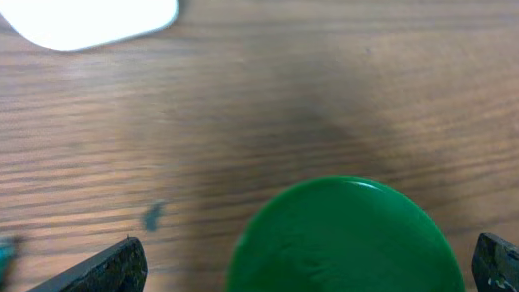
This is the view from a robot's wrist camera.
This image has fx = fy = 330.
Estimate the distance between the fingertips and the green lid @ [343, 263]. In m, please. Leave out the unit.

0.013

